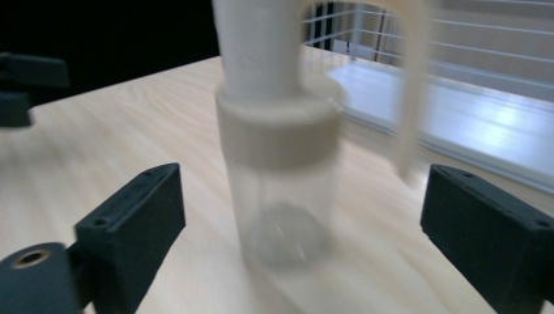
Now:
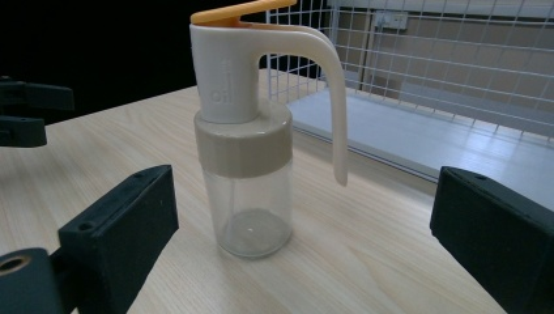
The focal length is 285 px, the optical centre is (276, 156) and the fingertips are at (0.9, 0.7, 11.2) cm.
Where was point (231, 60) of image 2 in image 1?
[269, 12]
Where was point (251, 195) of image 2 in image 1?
[284, 191]
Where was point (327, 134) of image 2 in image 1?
[359, 114]
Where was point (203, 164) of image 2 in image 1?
[226, 151]
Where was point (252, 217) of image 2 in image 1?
[284, 219]
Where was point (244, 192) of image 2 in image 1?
[276, 187]
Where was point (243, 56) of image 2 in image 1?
[284, 7]
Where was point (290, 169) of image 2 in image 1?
[331, 159]
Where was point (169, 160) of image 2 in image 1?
[179, 145]
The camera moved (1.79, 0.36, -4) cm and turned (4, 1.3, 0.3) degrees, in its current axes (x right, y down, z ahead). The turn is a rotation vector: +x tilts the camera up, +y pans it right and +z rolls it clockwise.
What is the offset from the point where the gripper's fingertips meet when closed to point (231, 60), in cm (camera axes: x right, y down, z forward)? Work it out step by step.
Same point in image 1: (269, 12)
Lens distortion: small
Without the rotation = (269, 12) rotated by (-4, -1.3, -0.3) degrees = (262, 36)
Disparity in x = 262 - 231 = 31 px
Pixels from centre = 262 - 276 = -14 px
Depth = (focal length · move right - pixels from centre · move ahead) / disparity = (285 · 1.79 - (-14) · (-4)) / 31 = (510.15 - 56) / 31 = 454.15 / 31 = 14.6 cm
Right of the camera = (x - centre x) · depth / focal length = (231 - 276) · 14.6 / 285 = -2.3 cm
Down from the camera = (y - centre y) · depth / focal length = (60 - 156) · 14.6 / 285 = -4.9 cm
Offset = (right, down, depth) - fingertips = (-2.3, -4.9, 14.6) - (0.9, 0.7, 11.2) = (-3.2, -5.6, 3.4) cm
Would the fingertips close on that exact spot? no
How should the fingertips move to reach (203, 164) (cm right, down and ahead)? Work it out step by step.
Same point in image 1: (226, 151)
Lens distortion: small
Without the rotation = (226, 151) rotated by (-4, -1.3, -0.3) degrees = (219, 171)
Disparity in x = 219 - 203 = 16 px
Pixels from centre = 219 - 276 = -57 px
Depth = (focal length · move right - pixels from centre · move ahead) / disparity = (285 · 1.79 - (-57) · (-4)) / 16 = (510.15 - 228) / 16 = 282.15 / 16 = 17.6 cm
Right of the camera = (x - centre x) · depth / focal length = (203 - 276) · 17.6 / 285 = -4.5 cm
Down from the camera = (y - centre y) · depth / focal length = (164 - 156) · 17.6 / 285 = 0.5 cm
Offset = (right, down, depth) - fingertips = (-4.5, 0.5, 17.6) - (0.9, 0.7, 11.2) = (-5.4, -0.2, 6.4) cm
Would the fingertips close on that exact spot? no
